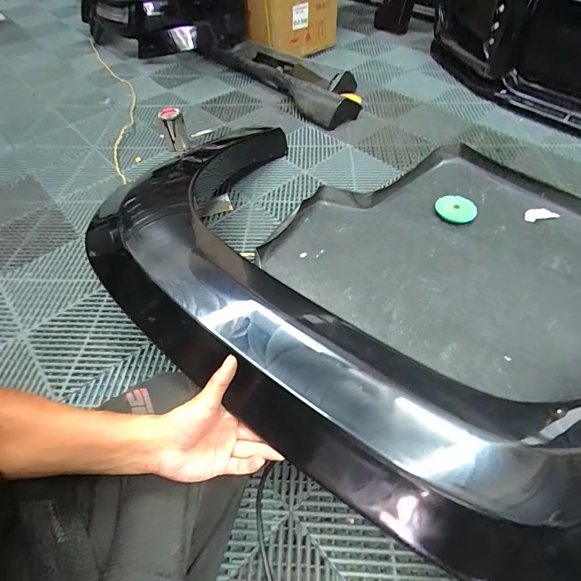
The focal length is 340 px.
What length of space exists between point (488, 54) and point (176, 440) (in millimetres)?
1535

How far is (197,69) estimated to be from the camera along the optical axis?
156.0cm

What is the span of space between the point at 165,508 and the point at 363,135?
111.8cm

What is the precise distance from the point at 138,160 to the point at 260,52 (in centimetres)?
90.1

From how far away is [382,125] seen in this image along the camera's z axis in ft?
3.752

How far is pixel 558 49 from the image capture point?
3.613ft

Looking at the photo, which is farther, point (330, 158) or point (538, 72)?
point (538, 72)

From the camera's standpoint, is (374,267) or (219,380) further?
(374,267)

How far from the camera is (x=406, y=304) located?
0.696 m

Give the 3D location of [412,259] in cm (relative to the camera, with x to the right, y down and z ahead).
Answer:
(27.5, -7.0, 76.5)

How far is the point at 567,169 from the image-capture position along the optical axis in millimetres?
962

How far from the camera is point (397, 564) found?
0.459 meters

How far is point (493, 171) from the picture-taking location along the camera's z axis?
3.094ft

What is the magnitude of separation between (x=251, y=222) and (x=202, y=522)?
0.648 meters

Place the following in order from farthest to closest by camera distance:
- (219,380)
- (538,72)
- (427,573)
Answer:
(538,72) → (427,573) → (219,380)

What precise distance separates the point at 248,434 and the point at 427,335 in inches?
15.84

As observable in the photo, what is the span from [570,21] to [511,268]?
0.924 metres

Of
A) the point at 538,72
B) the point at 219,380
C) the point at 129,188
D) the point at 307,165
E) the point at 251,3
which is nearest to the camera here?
the point at 219,380

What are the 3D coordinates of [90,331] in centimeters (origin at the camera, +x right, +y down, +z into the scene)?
(-41.5, 8.5, 70.6)

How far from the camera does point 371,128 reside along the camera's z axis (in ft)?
3.671

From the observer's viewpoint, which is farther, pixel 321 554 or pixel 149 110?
pixel 149 110

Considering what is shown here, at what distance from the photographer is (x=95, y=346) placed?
684mm

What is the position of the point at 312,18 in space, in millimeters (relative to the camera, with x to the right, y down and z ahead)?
(95, -1191, 1493)
